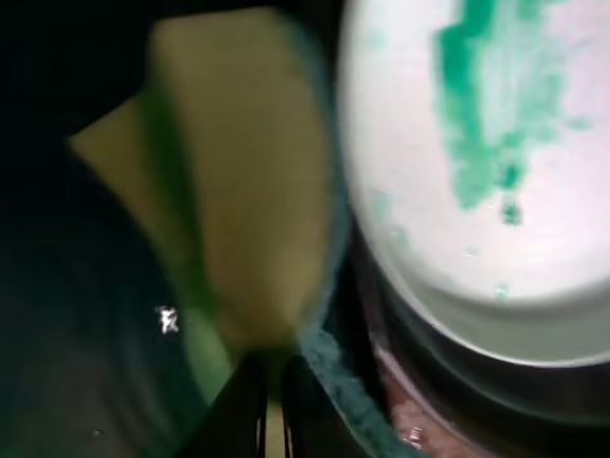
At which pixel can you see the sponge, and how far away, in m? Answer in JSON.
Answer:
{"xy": [243, 180], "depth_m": 0.092}

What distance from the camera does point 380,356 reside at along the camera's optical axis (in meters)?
0.15

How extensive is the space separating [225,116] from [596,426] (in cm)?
21.1

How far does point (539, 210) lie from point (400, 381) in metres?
0.08

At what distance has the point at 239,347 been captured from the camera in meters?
0.10

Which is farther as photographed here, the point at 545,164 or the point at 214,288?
the point at 545,164

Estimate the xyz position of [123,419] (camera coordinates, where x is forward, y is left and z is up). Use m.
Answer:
(0.131, 0.060, -0.063)

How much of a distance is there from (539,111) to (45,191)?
15.3 cm

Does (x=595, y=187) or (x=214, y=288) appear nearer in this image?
(x=214, y=288)

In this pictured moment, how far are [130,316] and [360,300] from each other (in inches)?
2.89

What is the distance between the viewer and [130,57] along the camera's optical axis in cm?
10.6

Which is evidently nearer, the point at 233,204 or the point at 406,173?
the point at 233,204

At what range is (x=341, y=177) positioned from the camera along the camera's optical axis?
0.405 feet

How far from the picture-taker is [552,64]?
13.5 cm

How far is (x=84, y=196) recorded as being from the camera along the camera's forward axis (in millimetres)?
110

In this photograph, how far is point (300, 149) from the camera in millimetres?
94

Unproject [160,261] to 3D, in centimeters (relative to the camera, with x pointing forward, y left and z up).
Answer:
(11.6, 4.2, -0.9)

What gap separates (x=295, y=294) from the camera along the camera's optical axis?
9.8cm
